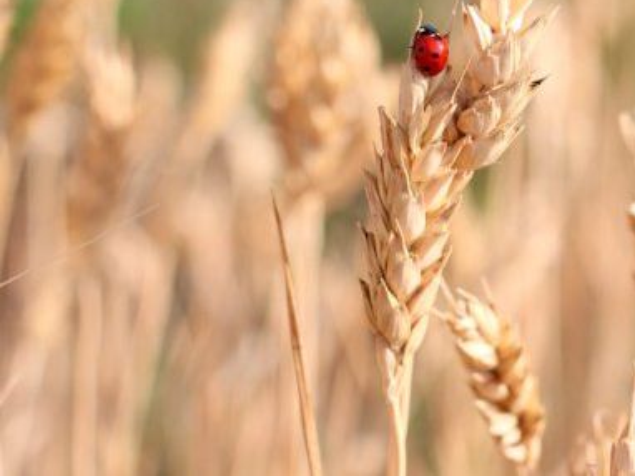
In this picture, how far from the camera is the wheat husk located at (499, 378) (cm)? About 28.3 cm.
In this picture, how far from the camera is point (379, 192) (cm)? About 25.2 cm.
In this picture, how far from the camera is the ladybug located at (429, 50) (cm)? About 25.3 cm.
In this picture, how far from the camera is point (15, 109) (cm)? About 38.7 cm.
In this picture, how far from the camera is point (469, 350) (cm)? About 27.9 cm.
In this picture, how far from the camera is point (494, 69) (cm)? About 24.9 cm.
